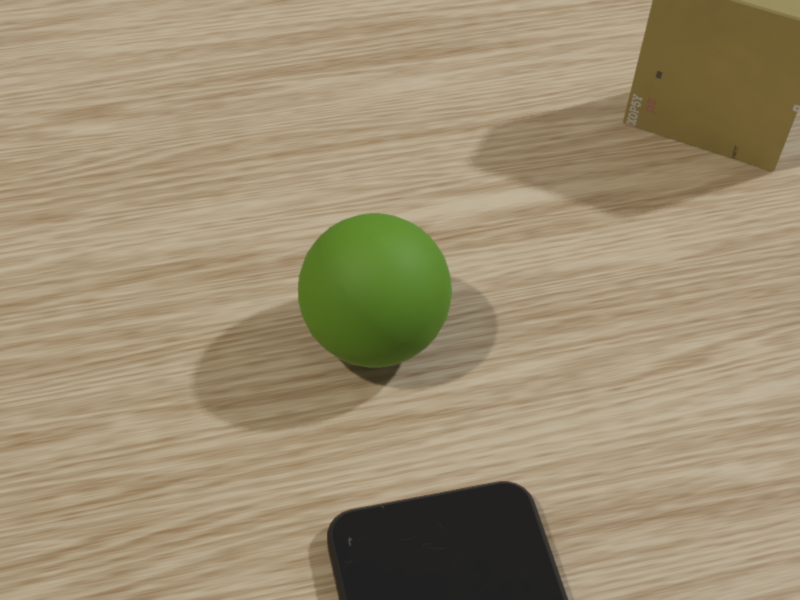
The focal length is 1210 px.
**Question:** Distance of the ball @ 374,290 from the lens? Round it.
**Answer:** 0.42 m.

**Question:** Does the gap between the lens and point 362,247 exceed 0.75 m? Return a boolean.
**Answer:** False

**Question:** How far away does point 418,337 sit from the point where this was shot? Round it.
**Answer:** 0.43 m.

